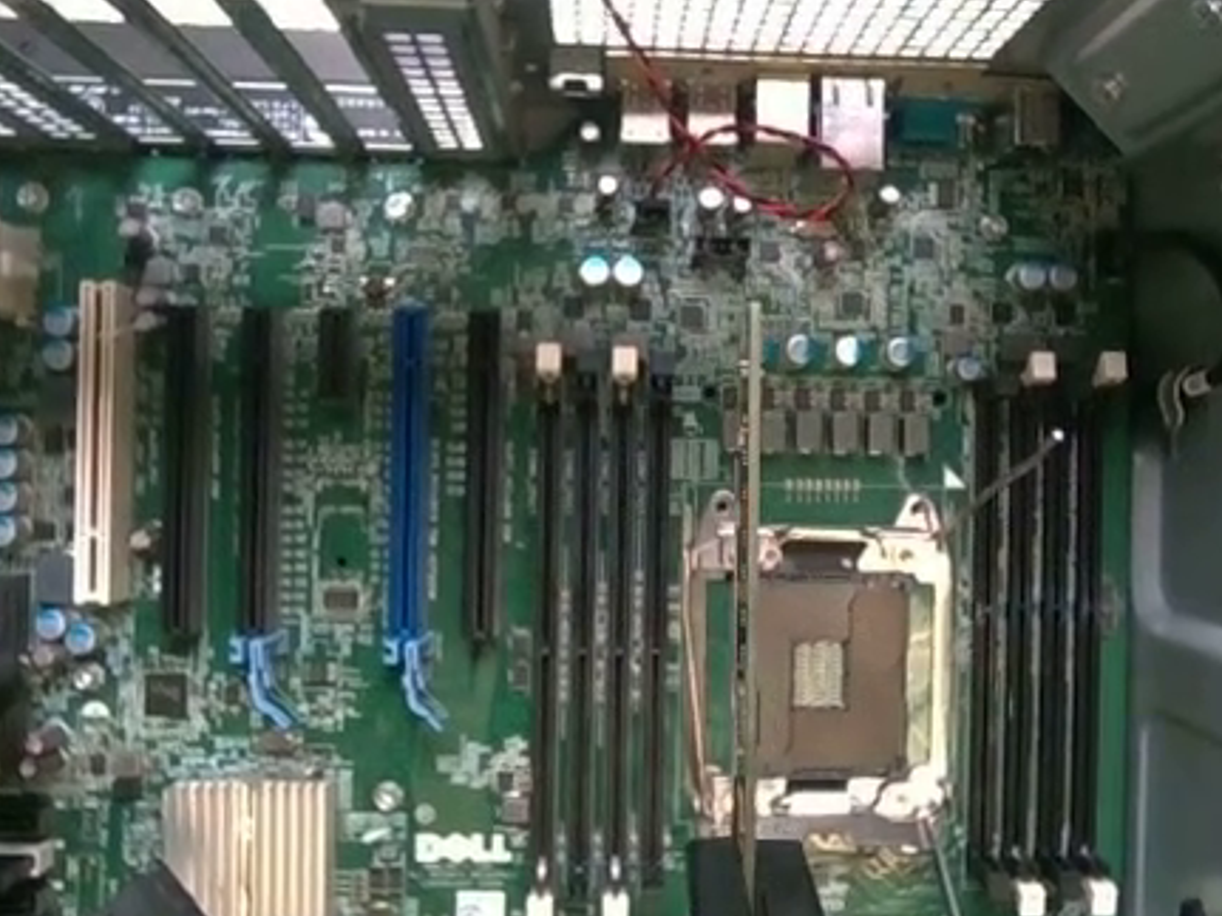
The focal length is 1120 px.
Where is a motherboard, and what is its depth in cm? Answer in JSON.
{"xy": [398, 469], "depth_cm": 31.0}
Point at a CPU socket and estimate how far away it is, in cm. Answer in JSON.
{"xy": [846, 767], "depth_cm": 32.0}
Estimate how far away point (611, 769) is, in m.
0.316
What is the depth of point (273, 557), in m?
0.308
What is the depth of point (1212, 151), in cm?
27.2
